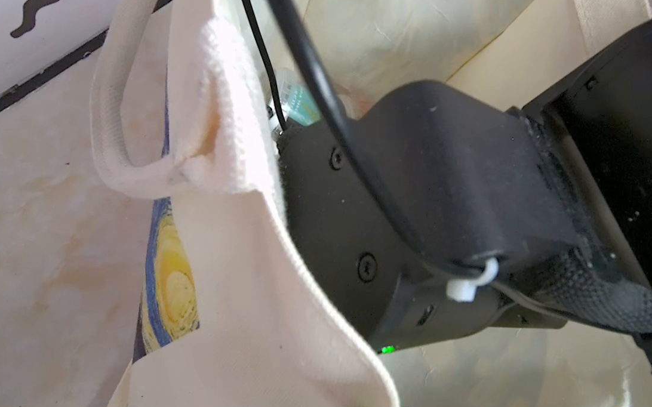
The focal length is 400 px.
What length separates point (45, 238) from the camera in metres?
0.379

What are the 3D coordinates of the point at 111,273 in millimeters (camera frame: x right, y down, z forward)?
(-181, 57, 365)

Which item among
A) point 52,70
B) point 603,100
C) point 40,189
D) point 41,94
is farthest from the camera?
point 52,70

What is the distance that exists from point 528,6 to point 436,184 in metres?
0.239

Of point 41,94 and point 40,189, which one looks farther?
point 41,94

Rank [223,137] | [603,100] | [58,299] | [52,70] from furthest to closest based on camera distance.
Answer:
[52,70] → [58,299] → [603,100] → [223,137]

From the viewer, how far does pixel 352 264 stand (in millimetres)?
100

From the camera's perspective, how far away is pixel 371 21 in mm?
312

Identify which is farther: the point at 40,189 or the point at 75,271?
the point at 40,189

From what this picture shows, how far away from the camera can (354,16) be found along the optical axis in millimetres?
314

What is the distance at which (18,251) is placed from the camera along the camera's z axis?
37.4cm

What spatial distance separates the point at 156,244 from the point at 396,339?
133 millimetres

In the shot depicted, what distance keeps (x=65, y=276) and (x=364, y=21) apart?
0.319 meters

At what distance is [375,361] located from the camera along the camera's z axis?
80mm

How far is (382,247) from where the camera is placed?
0.093 metres

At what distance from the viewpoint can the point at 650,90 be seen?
105mm

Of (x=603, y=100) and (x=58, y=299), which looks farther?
(x=58, y=299)

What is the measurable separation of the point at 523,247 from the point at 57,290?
38.7 cm

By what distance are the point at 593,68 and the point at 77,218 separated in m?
0.409

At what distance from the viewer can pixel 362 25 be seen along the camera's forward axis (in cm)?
31.8

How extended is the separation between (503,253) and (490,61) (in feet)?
0.806

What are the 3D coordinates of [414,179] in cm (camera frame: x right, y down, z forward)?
(2.0, -0.5, 8.8)

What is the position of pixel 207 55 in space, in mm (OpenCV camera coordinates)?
(-25, -29, 90)
